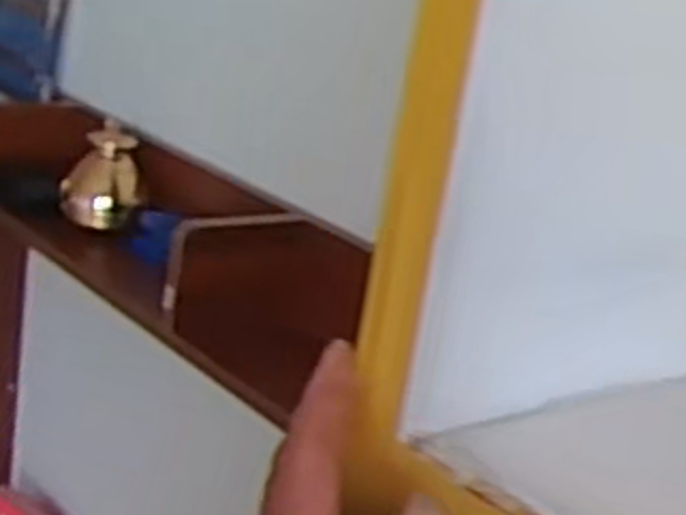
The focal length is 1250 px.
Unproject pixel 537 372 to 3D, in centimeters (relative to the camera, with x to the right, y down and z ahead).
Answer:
(6.6, 3.9, 42.8)

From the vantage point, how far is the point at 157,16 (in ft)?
4.388

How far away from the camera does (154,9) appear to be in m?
1.333

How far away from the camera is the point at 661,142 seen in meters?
0.430

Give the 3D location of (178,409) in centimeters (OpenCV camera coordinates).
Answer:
(-20.1, 18.5, 152.3)

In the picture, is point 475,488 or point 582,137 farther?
point 582,137

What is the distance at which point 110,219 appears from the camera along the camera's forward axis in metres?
0.997

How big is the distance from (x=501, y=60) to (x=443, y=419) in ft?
0.377

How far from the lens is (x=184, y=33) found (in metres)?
1.395

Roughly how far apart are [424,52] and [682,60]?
0.369 ft

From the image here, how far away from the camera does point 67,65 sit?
1174mm

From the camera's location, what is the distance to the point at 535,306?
41.6cm

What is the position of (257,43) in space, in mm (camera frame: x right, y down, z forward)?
(-104, -260, 1515)

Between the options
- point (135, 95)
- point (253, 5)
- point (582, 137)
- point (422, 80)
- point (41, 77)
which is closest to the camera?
point (422, 80)

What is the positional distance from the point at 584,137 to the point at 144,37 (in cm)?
96.9

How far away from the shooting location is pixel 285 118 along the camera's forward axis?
1.565 m

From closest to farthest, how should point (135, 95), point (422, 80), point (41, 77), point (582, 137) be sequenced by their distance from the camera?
1. point (422, 80)
2. point (582, 137)
3. point (41, 77)
4. point (135, 95)

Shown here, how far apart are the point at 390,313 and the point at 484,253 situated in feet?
0.114

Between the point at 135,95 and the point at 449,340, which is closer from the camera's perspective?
the point at 449,340

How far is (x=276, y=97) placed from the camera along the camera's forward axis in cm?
155.8

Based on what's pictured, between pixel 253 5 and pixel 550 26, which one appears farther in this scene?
pixel 253 5

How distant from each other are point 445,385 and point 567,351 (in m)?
0.063

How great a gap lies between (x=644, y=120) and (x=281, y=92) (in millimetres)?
1177
